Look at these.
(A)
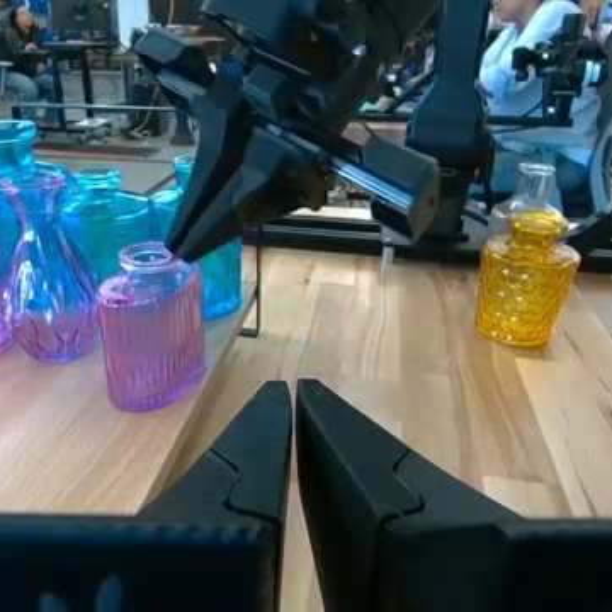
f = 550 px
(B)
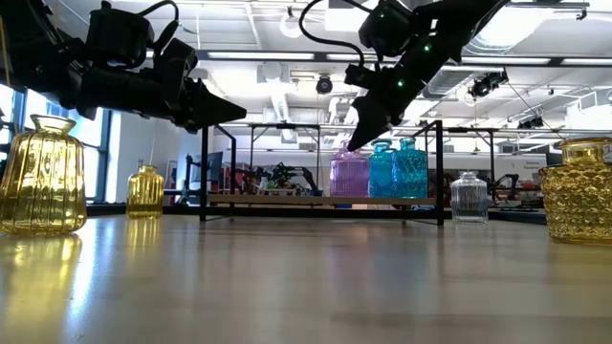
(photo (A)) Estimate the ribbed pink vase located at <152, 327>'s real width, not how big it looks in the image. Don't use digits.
fifty-six millimetres

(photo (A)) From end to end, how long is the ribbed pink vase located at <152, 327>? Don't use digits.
ninety-three millimetres

